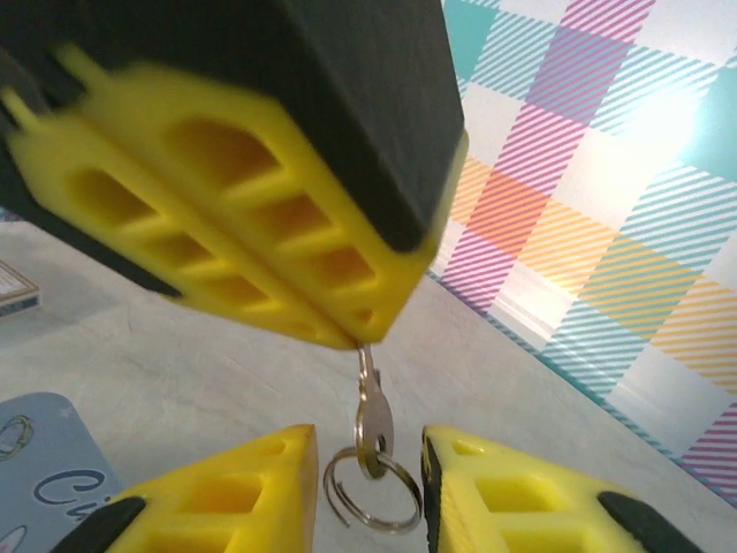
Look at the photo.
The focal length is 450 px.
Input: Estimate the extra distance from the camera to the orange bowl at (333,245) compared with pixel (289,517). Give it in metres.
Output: Not in frame
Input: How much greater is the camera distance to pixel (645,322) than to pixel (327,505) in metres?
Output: About 0.191 m
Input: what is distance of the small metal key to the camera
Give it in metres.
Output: About 0.088 m
